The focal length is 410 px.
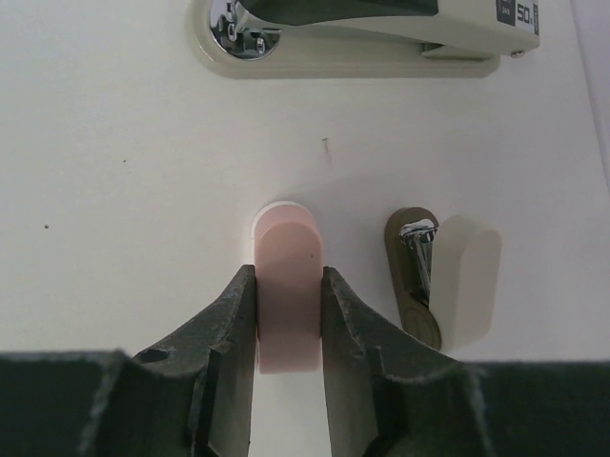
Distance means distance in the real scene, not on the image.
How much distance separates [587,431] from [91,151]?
157 mm

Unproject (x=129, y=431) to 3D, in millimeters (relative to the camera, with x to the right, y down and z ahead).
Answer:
(-14, 17, 33)

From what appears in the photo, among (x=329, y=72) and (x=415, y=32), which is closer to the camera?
(x=415, y=32)

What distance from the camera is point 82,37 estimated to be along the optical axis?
0.470ft

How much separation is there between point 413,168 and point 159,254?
0.123m

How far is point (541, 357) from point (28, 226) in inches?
10.35

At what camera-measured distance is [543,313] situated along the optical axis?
0.774 feet

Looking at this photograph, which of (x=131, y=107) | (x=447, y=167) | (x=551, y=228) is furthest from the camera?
(x=551, y=228)

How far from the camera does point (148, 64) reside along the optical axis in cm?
15.2

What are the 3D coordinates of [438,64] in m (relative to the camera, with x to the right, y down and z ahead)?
(0.064, -0.078, 0.196)

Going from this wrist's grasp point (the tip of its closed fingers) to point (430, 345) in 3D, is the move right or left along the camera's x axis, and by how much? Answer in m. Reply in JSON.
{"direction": "right", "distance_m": 0.061}

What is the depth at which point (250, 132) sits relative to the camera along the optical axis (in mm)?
168

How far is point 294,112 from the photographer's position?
0.175 metres

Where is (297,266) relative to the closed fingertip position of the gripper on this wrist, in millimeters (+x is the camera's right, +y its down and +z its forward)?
(3, -5, -20)

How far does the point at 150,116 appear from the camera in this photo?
15.3 cm

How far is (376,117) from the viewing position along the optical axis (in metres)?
0.190

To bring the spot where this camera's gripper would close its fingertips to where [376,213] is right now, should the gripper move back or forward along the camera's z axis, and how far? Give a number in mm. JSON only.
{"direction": "forward", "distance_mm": 43}

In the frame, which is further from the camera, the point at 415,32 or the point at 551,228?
the point at 551,228

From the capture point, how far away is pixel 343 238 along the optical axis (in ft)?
0.609

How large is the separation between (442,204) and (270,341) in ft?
0.391

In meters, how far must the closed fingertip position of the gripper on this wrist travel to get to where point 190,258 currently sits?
0.042

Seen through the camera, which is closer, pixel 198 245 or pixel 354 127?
pixel 198 245

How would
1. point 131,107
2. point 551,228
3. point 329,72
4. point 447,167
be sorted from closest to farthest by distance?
1. point 131,107
2. point 329,72
3. point 447,167
4. point 551,228

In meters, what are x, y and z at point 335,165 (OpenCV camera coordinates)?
(0.013, -0.028, 0.183)

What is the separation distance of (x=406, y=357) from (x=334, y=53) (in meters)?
0.139

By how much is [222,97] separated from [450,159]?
0.381 feet

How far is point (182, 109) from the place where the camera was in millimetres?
157
